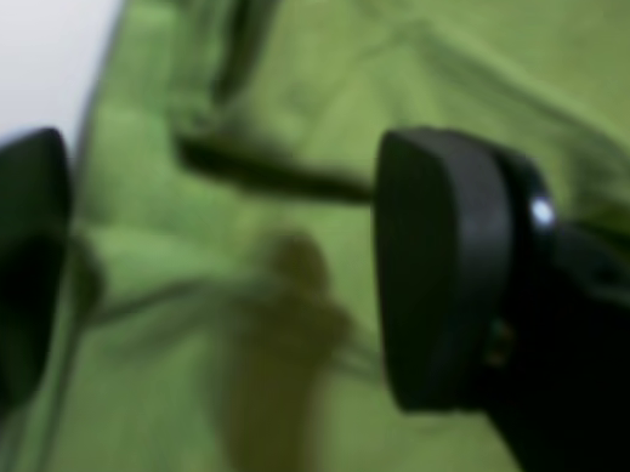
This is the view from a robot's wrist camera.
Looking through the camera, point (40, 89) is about 5 in away.
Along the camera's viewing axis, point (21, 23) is 4 in out.
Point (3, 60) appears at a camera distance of 4 in.
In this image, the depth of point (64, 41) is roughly 5 in.
